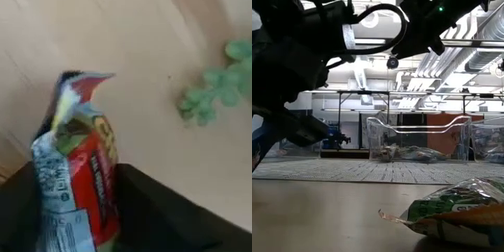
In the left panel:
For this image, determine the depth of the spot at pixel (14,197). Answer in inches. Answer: The camera is 3.0 in from the spot at pixel (14,197).
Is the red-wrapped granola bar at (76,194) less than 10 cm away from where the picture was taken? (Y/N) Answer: Y
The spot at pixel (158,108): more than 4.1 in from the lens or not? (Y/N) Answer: Y
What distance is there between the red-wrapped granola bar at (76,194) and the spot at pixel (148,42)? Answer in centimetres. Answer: I'd say 6.7 cm.
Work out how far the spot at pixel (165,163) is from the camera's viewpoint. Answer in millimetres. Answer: Approximately 134 mm.
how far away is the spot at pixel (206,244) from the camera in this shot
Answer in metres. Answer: About 0.065 m.
